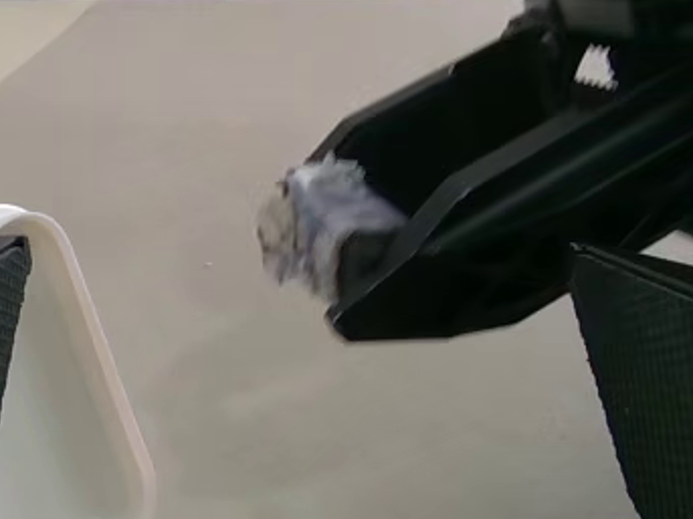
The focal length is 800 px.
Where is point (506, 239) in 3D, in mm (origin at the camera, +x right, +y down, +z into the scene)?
(21, -3, 113)

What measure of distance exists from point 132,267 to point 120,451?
13.4cm

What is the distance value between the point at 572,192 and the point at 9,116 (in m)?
0.387

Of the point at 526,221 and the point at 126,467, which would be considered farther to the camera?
the point at 126,467

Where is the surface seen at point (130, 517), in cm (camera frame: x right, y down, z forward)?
(-4.9, 5.8, 17.6)

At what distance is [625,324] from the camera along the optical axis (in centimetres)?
9.4

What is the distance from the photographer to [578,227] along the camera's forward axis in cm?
11.5

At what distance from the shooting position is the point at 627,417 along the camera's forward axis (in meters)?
0.094

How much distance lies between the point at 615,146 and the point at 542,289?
23mm

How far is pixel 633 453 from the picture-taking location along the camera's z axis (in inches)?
3.64

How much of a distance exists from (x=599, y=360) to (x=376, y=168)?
7.3 centimetres

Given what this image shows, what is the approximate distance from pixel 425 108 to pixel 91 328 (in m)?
0.080

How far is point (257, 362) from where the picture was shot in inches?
9.91

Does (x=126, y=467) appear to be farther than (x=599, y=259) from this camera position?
Yes

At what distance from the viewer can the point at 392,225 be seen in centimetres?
12.5

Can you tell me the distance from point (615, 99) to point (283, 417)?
140 mm

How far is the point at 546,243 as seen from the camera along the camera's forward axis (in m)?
0.115

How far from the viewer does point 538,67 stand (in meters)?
0.163

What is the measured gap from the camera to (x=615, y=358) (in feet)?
0.317

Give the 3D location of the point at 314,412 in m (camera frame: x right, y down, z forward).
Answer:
(-0.010, 0.045, 0.235)
